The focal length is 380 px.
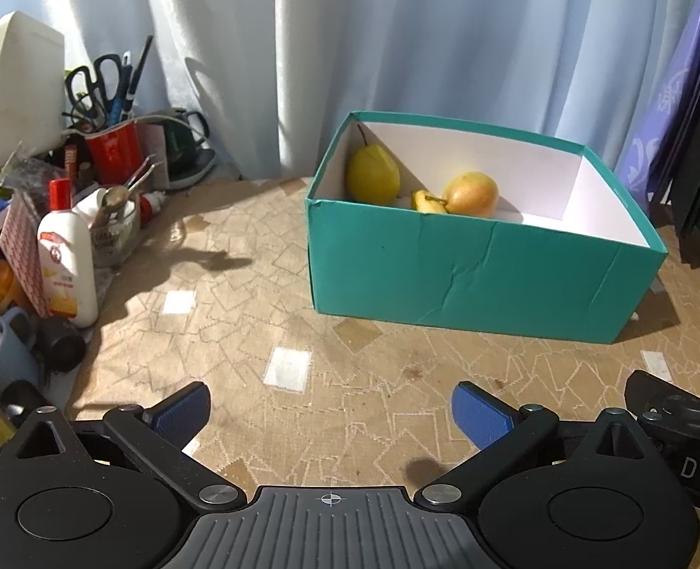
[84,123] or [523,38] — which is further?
[523,38]

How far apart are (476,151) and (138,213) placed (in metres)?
0.40

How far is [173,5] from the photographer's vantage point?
34.5 centimetres

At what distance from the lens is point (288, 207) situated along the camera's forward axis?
44.2 centimetres

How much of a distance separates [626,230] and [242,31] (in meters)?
0.51

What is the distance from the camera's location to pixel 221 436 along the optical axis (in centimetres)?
23.6

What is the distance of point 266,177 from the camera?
1.779 ft

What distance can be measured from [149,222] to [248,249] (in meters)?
0.17

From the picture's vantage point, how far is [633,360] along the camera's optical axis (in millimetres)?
277

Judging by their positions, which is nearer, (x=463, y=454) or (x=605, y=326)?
(x=463, y=454)

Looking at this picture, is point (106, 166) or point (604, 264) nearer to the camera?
point (604, 264)

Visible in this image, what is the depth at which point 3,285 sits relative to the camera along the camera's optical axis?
0.826ft

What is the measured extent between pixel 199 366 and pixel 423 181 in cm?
32.3

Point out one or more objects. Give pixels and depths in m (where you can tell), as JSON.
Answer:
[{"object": "white bottle", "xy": [67, 257], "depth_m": 0.287}, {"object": "small yellow fruit", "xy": [422, 202]}, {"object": "teal box", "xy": [460, 283], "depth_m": 0.271}, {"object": "yellow pear", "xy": [373, 175], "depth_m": 0.397}, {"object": "golden round fruit", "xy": [471, 195], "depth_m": 0.380}, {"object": "kettle", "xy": [184, 144], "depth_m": 0.512}]

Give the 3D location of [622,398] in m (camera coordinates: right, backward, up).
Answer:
(0.234, -0.249, -0.094)

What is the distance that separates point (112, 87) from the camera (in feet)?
1.34

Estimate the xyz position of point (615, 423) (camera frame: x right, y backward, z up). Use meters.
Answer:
(0.073, -0.079, -0.037)

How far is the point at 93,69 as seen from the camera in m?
0.38
